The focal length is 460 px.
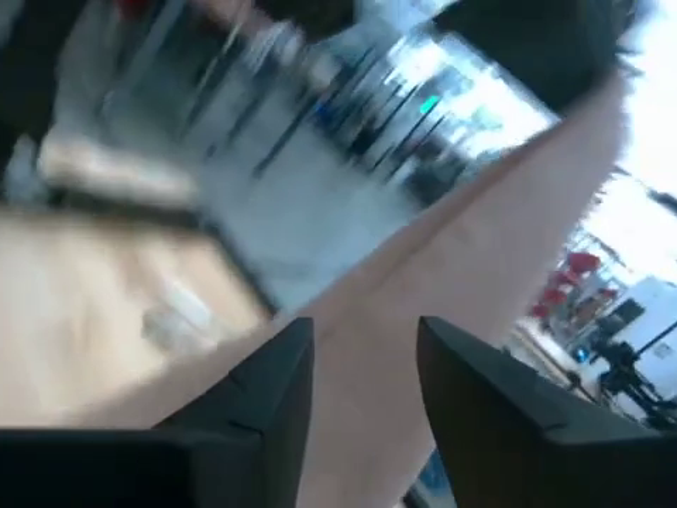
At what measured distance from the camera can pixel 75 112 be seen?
262.3 centimetres

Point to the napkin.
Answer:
[460, 268]

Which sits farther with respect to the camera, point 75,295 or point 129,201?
point 129,201

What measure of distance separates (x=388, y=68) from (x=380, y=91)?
238 millimetres

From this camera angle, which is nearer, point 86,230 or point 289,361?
point 289,361

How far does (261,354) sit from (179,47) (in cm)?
399.9

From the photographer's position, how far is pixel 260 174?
410.1 centimetres

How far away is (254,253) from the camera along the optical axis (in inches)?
111.07

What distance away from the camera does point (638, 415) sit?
2392 mm

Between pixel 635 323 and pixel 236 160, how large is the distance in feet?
10.38

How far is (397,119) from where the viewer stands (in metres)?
4.97

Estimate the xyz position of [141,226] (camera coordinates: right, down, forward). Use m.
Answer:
(-0.293, -0.041, 0.665)

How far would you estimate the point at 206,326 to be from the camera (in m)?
0.59

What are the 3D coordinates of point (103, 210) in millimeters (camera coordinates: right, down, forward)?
(-328, -60, 620)

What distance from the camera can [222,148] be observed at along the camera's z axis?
3.62 metres

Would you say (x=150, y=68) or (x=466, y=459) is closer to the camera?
(x=466, y=459)

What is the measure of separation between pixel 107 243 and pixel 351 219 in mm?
4463

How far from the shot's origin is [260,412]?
60 mm
